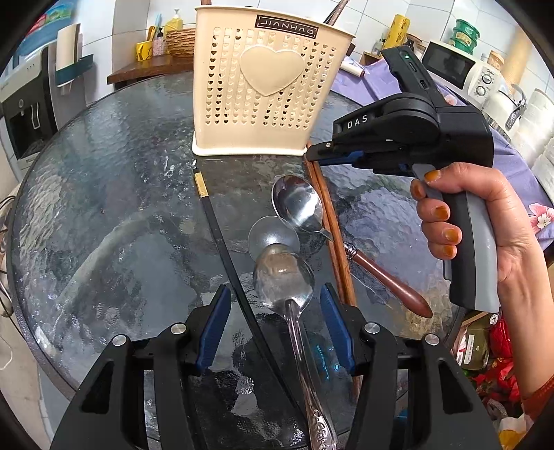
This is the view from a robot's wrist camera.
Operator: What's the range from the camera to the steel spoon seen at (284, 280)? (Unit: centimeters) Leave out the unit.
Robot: 11.8
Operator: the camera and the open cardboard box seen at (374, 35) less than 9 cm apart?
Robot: Not found
